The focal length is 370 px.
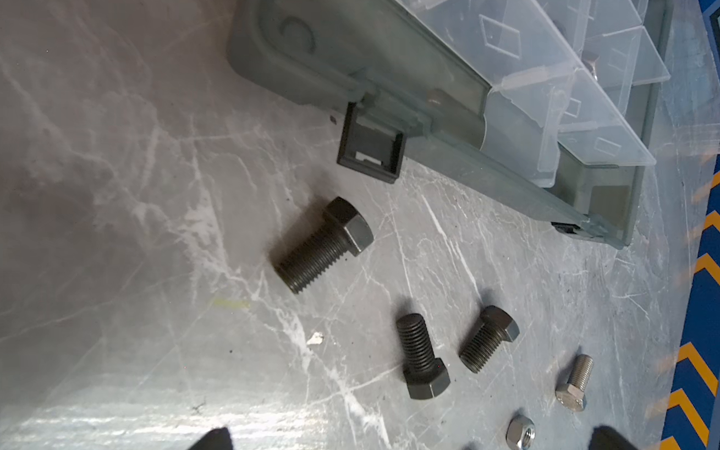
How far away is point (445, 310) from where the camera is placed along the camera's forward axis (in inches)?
8.88

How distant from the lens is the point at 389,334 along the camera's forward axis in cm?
20.3

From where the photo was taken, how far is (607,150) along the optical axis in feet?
0.850

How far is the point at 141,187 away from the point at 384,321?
122 millimetres

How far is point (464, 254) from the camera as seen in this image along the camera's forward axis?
23.1cm

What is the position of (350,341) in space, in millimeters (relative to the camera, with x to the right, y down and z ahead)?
(-4, 56, 189)

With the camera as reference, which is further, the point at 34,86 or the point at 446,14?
the point at 446,14

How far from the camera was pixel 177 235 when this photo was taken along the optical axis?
0.145 metres

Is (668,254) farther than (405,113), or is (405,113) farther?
(668,254)

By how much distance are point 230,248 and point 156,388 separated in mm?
53

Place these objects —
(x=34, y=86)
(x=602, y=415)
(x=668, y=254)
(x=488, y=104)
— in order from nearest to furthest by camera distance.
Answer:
(x=34, y=86) < (x=488, y=104) < (x=602, y=415) < (x=668, y=254)

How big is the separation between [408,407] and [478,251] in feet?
0.335

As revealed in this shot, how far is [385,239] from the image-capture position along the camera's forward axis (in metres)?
0.196

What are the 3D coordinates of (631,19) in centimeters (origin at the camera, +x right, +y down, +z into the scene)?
(17.6, -12.4, 21.9)

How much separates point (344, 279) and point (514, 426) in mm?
203

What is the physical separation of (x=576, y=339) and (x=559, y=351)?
3.4cm

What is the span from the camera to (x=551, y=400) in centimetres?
31.6

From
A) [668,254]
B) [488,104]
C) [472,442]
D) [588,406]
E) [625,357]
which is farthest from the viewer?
[668,254]

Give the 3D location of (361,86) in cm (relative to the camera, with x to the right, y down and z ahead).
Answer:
(0.1, -4.3, 12.6)

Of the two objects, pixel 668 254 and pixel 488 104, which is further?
pixel 668 254

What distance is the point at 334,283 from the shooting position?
181 millimetres

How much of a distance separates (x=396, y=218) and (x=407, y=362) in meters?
0.079

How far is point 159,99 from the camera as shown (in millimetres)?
139
